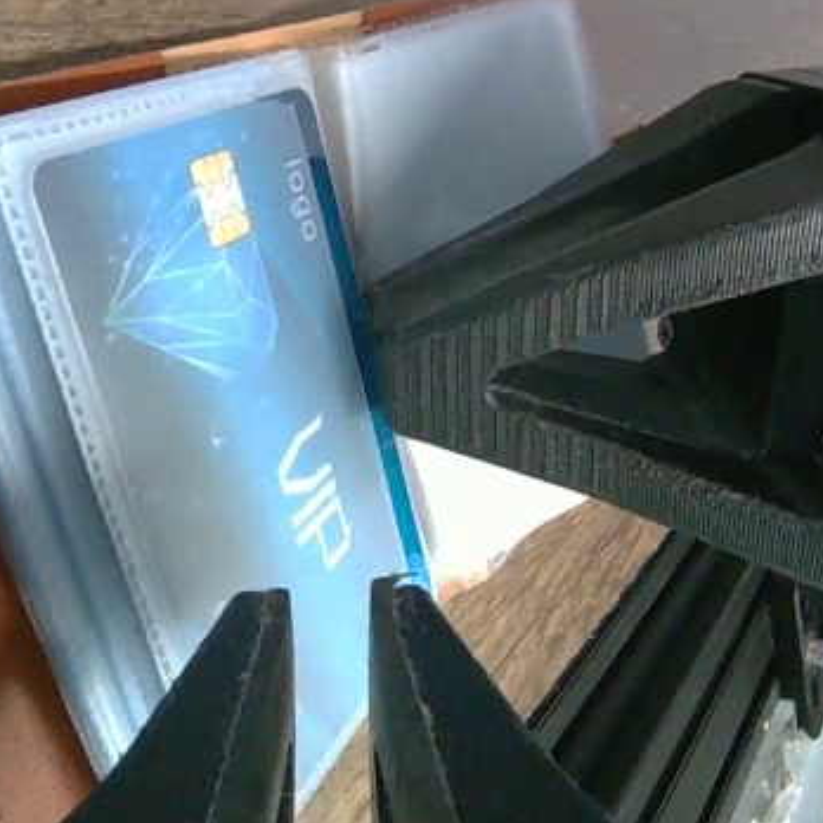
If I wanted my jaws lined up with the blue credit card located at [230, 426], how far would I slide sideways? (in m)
0.013 left
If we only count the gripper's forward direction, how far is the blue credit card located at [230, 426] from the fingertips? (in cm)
2.7
